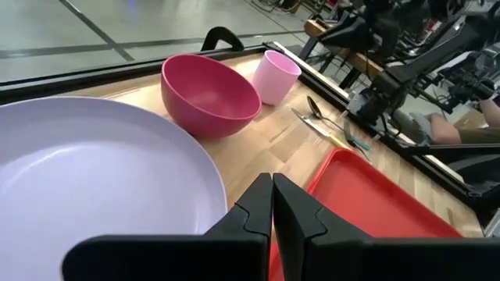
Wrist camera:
Operator: What movement along the gripper's own three axes takes its tips to the pink cup?
(A) 0.041 metres to the left, 0.014 metres up and 0.420 metres forward
(B) 0.041 metres to the right, 0.014 metres up and 0.420 metres forward
Robot: B
Operator: How much further along its pointing direction must the tool tip go to reach the level of the dark pink bowl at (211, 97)?
(A) 0.659 metres
(B) 0.335 metres
Robot: B
Operator: The dark pink bowl sits on which side of the fingers, left or right?
(A) left
(B) right
Robot: A
Operator: Which side of the fingers is the lavender plate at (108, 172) on, and how far over?
(A) 0.170 metres to the left
(B) 0.170 metres to the right
Robot: A
Operator: What's the approach distance from the fingertips to the lavender plate?
(A) 0.154 metres
(B) 0.072 metres
(C) 0.034 metres
Robot: A
